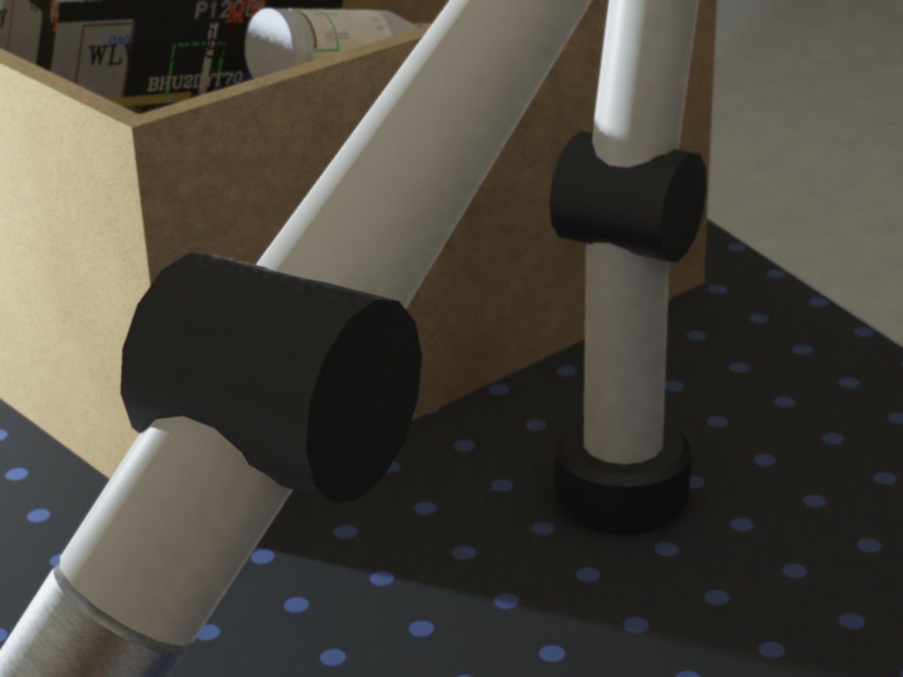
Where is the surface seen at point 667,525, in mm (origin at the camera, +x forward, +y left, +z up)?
(914, -109, -95)

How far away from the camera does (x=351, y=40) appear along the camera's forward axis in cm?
103.5

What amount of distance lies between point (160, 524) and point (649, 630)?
0.435m

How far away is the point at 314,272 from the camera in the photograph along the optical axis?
1.521 ft

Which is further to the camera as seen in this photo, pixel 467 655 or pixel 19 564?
pixel 19 564

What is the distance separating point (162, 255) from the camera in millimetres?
853

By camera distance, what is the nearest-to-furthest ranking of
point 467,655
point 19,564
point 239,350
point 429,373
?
1. point 239,350
2. point 467,655
3. point 19,564
4. point 429,373

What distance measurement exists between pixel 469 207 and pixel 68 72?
27.2 cm

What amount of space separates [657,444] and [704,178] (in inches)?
5.50

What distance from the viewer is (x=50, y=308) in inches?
37.37

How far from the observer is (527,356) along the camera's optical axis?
3.472 ft

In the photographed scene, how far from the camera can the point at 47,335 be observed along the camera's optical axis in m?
0.964

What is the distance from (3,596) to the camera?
875mm

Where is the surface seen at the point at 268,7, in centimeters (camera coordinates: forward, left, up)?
(115.1, 11.7, 21.1)

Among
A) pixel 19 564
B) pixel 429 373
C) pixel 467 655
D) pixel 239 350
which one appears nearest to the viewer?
pixel 239 350

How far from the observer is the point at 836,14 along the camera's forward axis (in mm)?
3920

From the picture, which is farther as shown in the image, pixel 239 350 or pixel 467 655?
pixel 467 655

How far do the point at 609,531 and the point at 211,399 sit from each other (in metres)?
0.492

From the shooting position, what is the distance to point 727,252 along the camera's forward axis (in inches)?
46.76

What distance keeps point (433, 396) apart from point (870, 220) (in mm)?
2113

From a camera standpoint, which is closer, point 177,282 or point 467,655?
point 177,282

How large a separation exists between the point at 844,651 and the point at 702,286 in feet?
1.210

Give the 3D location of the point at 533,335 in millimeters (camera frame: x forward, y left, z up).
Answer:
(1055, -48, 2)
